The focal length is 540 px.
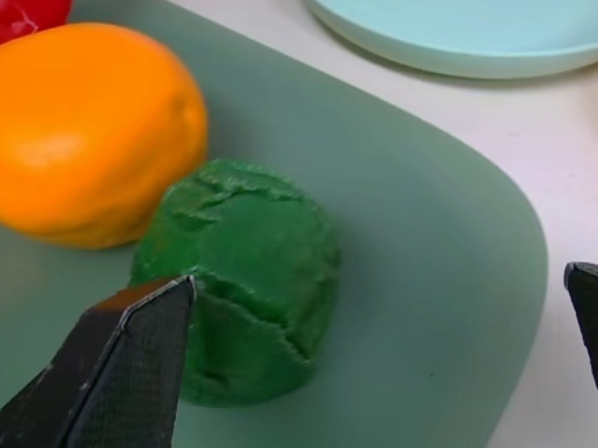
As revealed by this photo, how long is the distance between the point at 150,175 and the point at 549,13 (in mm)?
221

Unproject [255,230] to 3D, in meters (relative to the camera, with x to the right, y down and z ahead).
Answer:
(-0.010, 0.002, 0.130)

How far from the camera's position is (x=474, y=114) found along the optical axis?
0.231 metres

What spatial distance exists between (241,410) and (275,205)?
58 mm

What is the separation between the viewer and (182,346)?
3.72 inches

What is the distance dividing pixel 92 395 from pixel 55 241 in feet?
0.357

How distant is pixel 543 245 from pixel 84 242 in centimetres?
15.0

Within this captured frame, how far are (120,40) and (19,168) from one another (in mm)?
49

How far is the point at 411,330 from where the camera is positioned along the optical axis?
163 millimetres

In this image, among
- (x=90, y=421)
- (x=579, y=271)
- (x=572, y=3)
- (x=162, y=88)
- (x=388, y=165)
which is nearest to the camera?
(x=90, y=421)

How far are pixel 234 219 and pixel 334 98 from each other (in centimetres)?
12.4

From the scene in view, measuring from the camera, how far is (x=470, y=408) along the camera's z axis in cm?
14.7

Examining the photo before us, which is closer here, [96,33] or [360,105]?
[96,33]

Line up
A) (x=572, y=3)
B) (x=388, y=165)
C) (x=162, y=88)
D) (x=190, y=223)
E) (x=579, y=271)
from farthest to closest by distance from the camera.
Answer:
1. (x=572, y=3)
2. (x=388, y=165)
3. (x=162, y=88)
4. (x=190, y=223)
5. (x=579, y=271)

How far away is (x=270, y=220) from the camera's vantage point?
133 mm

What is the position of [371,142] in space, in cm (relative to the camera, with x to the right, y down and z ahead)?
(2.9, -3.3, 21.8)

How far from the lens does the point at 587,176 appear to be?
0.680ft

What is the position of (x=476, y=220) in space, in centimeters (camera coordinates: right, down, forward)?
(6.4, -0.1, 19.1)

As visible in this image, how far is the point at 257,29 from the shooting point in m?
0.276

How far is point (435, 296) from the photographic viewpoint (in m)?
0.171

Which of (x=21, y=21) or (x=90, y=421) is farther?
(x=21, y=21)

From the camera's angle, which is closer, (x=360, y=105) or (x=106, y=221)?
(x=106, y=221)

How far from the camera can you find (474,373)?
0.502ft
